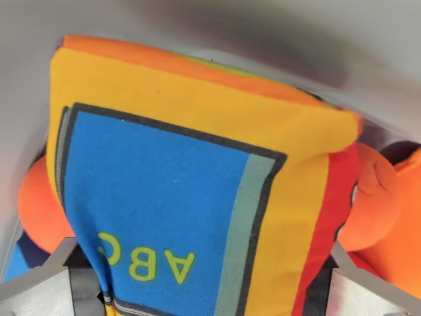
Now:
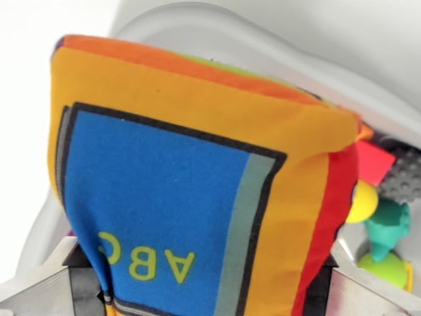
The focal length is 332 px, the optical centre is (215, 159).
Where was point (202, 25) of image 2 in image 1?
out of view
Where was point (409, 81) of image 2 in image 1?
out of view
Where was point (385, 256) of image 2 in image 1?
out of view
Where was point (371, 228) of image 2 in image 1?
out of view
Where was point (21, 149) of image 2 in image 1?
out of view
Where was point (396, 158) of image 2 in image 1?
out of view
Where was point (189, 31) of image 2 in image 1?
out of view
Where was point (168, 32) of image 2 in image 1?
out of view
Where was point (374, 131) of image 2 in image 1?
out of view
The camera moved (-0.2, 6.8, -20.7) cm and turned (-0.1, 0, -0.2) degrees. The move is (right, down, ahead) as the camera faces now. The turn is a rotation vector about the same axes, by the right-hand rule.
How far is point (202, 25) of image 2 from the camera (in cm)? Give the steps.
Same point in image 1: out of view, so can't triangulate
Depth by eye ≈ 29.7 cm
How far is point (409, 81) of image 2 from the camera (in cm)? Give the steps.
Same point in image 1: out of view, so can't triangulate
Depth by eye ≈ 40.4 cm
